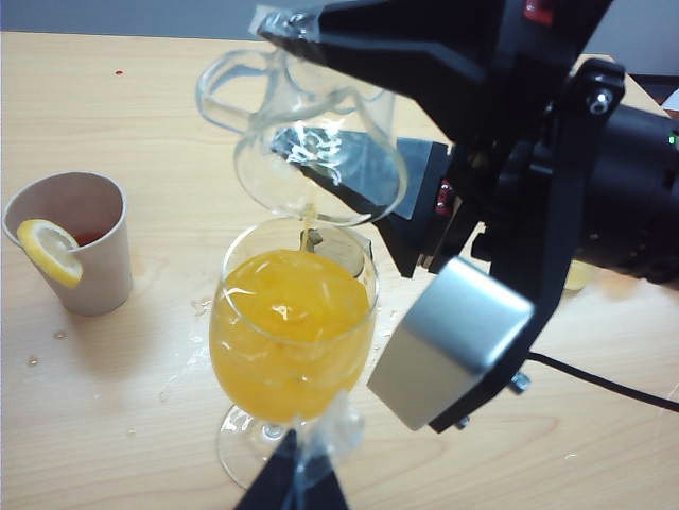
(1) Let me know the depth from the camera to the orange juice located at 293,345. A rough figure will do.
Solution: Somewhere near 19 centimeters.
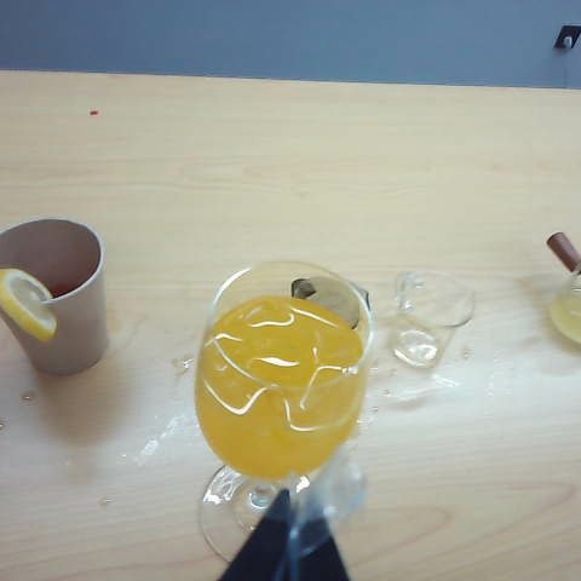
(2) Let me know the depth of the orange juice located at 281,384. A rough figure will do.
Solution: Somewhere near 22 centimeters.
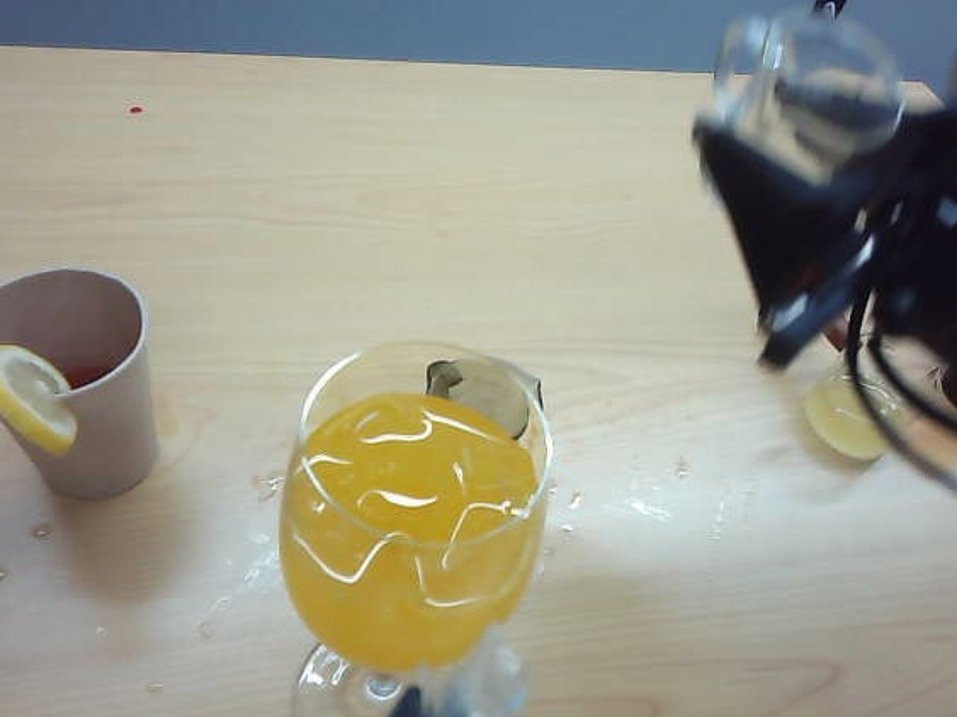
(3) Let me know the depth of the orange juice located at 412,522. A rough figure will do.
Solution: Somewhere near 21 centimeters.
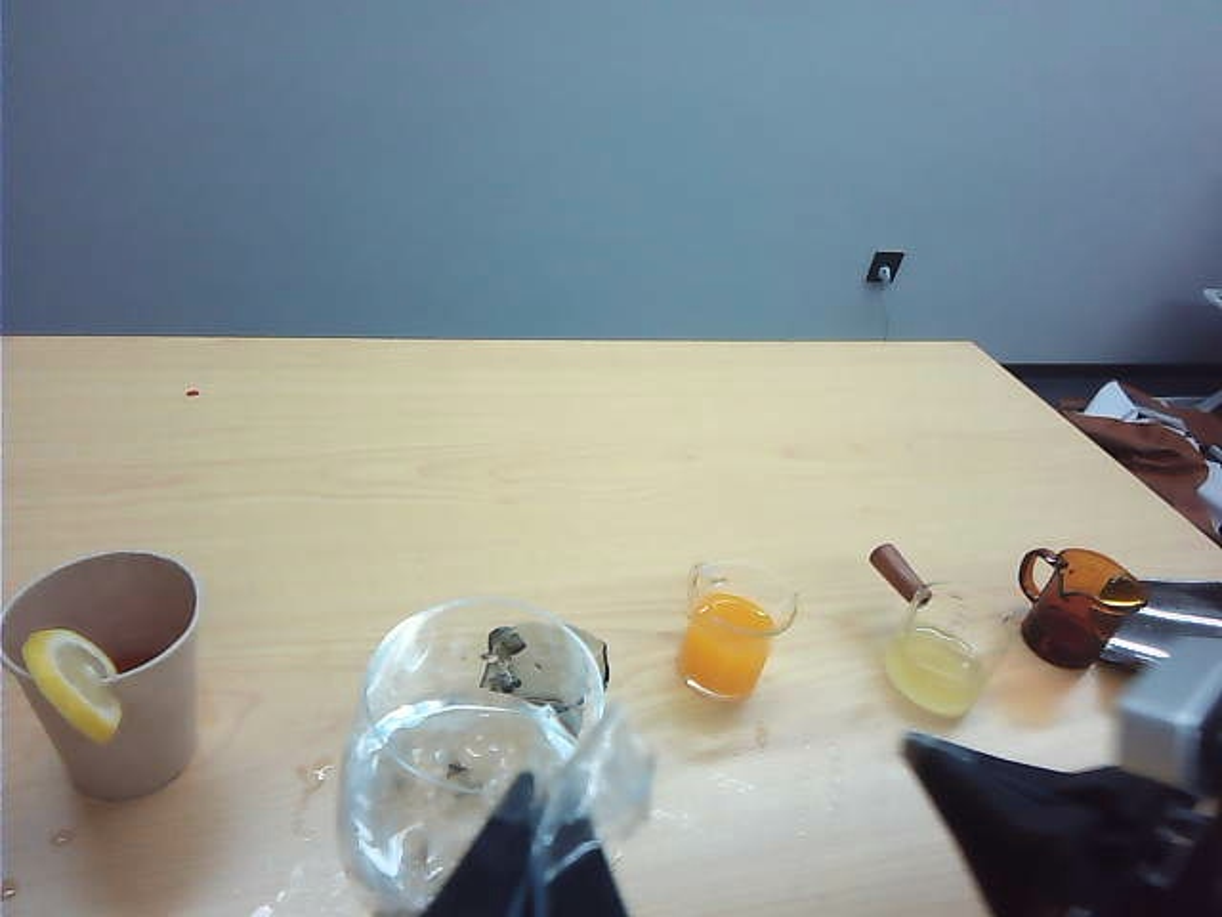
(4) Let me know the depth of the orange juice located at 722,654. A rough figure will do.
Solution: Somewhere near 49 centimeters.
